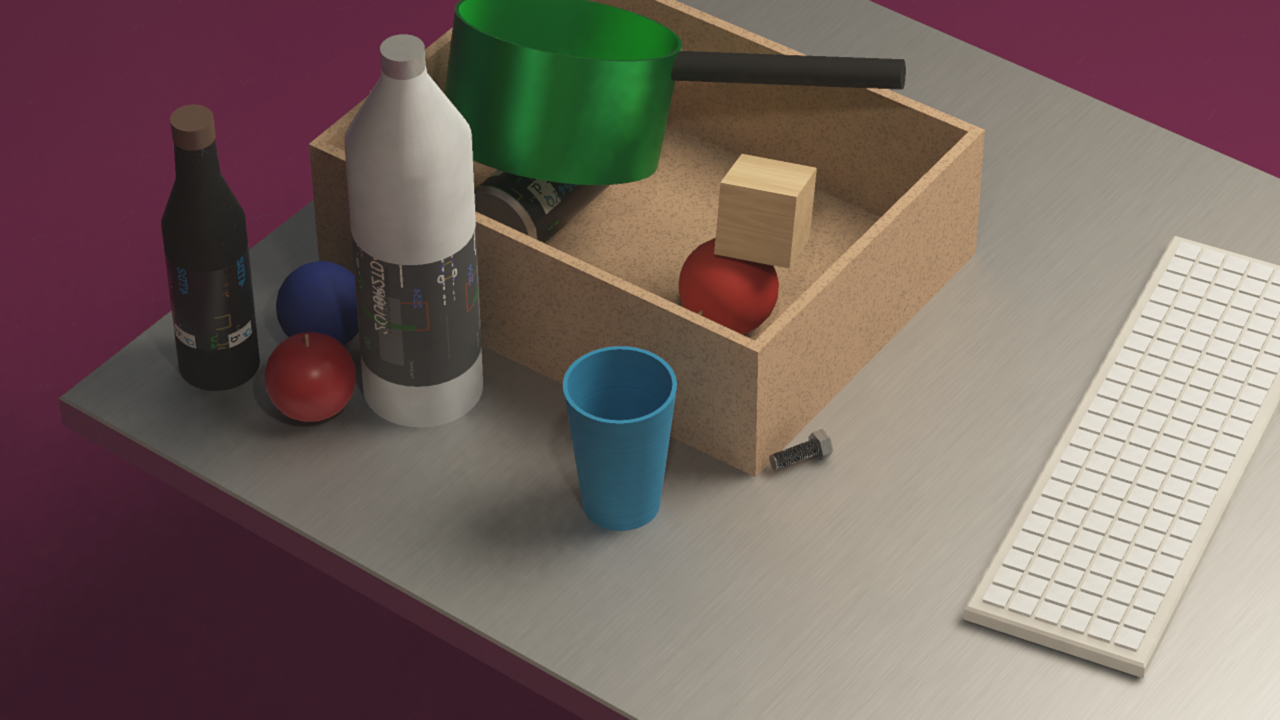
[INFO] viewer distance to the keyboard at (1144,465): 2.60 meters
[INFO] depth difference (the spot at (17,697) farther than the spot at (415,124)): 0.80 meters
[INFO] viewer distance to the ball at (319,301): 2.67 meters
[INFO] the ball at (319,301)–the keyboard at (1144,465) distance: 0.61 meters
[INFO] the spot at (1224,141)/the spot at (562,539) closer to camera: the spot at (562,539)
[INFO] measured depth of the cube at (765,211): 2.64 meters
